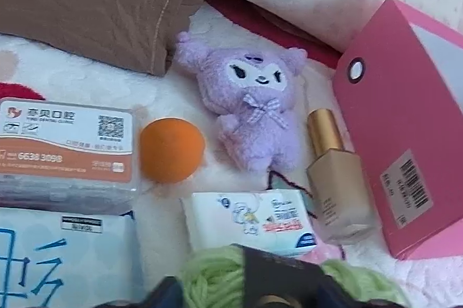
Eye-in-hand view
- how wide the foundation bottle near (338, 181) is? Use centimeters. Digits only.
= 4.1
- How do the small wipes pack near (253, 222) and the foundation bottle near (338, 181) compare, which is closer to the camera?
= small wipes pack
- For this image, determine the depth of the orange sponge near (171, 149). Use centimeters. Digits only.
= 22.2
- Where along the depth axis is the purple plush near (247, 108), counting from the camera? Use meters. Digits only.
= 0.262
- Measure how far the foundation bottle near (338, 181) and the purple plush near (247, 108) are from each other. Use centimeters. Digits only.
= 8.3
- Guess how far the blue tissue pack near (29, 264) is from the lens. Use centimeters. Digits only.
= 16.1
